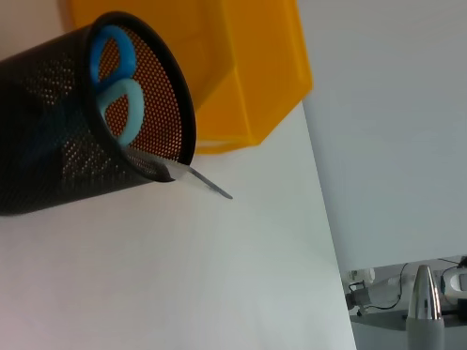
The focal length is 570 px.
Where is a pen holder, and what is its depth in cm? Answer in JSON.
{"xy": [56, 152], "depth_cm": 26.7}
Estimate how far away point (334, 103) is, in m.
0.78
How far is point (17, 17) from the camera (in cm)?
34.7
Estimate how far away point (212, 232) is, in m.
0.51
